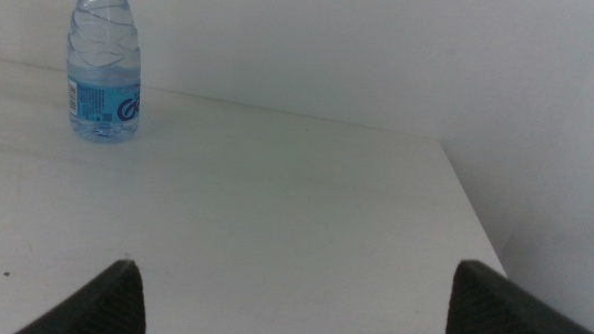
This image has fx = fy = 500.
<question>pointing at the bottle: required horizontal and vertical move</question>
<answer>159 mm to the left and 8 mm up should do it.</answer>
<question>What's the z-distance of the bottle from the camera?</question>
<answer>458 mm from the camera.</answer>
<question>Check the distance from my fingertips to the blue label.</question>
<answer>Around 409 mm to the blue label.</answer>
